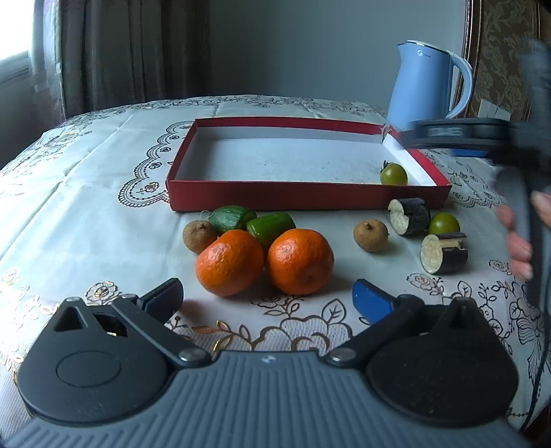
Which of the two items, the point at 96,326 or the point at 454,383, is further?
the point at 96,326

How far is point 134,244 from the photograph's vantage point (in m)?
0.20

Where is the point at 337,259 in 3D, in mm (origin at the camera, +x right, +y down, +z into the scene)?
(55, 32, 199)

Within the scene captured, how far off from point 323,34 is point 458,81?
65.5 cm

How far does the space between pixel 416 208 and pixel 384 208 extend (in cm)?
4.3

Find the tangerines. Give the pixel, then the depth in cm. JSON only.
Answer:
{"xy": [301, 262], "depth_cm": 15.1}

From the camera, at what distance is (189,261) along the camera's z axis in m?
0.19

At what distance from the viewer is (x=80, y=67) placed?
541mm

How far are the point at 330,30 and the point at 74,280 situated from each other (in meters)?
1.31

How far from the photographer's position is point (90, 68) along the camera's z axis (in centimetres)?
56.0

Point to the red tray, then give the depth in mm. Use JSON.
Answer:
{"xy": [303, 199], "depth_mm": 234}

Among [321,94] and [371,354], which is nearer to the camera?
[371,354]

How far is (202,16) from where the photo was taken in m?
0.99

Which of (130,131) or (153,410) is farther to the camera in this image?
(130,131)

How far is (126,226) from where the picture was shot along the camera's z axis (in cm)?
21.4

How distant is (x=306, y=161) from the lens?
1.082 ft

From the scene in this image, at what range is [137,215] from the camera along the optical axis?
22.8cm

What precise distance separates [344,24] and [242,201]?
1187 mm

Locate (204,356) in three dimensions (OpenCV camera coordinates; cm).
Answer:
(-1.7, 3.7, 6.1)
